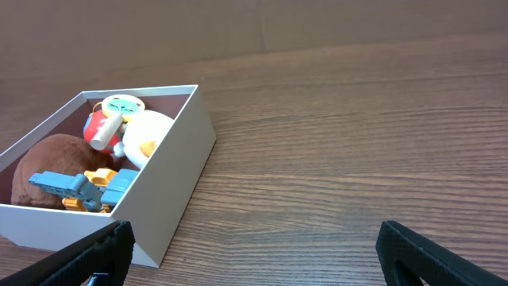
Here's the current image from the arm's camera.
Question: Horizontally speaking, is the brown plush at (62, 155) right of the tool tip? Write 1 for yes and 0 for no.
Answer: 0

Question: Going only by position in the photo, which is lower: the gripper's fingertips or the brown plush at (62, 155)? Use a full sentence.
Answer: The gripper's fingertips are lower in the photo.

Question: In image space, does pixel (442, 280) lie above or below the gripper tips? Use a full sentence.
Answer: Pixel (442, 280) appears below the gripper tips in the shot.

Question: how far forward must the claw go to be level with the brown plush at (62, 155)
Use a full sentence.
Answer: Measured along the approach axis, the fingertips are short of the brown plush at (62, 155) by 7.0in.

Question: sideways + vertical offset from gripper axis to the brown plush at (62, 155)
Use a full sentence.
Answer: Aligning the claw with the brown plush at (62, 155) in the gripper frame takes 8.3in left and 2.4in down.

